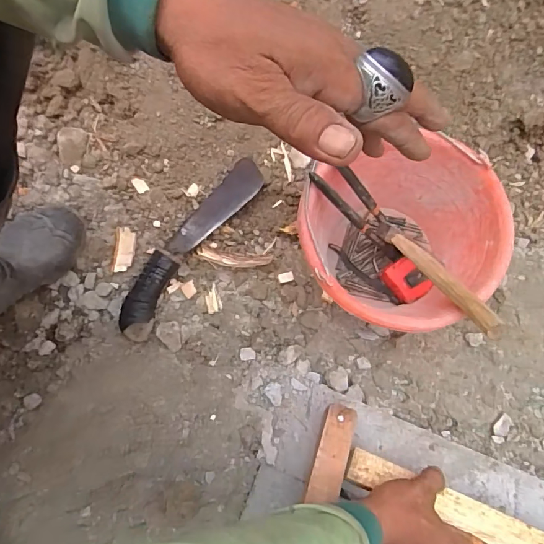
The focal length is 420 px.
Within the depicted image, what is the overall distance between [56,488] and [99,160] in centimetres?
47.7

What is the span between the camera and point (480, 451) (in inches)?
21.74

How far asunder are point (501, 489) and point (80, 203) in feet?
2.34

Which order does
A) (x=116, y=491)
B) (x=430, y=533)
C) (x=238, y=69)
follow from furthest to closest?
(x=116, y=491) → (x=430, y=533) → (x=238, y=69)

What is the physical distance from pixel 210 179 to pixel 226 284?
172 millimetres

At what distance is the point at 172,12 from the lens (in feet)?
0.68

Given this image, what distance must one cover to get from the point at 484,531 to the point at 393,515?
0.12 metres

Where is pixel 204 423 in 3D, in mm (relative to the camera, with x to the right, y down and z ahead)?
(-89, 200, 553)

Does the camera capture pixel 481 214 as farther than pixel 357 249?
No

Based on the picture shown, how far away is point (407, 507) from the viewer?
426 millimetres

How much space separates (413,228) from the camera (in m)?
0.64

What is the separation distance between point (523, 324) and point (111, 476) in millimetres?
599

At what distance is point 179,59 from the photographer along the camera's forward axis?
215 millimetres

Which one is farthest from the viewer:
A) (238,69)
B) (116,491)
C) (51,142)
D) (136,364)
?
(51,142)

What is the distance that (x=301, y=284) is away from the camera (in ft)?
2.07

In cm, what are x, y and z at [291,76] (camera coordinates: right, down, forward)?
(1.0, -9.7, 20.9)

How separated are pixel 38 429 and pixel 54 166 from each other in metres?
0.39

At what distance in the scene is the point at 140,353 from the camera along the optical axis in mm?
593

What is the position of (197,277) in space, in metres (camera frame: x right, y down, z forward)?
(-0.112, 0.008, 0.638)

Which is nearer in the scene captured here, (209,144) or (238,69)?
(238,69)

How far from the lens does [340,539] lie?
0.37 m

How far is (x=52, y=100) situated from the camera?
2.252 ft

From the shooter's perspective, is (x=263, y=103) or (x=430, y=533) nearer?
(x=263, y=103)
